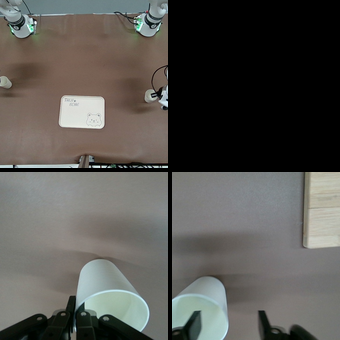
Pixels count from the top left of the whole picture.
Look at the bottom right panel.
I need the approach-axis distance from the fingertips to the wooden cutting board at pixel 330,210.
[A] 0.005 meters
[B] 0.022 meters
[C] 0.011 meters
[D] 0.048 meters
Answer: D
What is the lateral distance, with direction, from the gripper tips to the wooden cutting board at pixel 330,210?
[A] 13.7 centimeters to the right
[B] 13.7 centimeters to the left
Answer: A
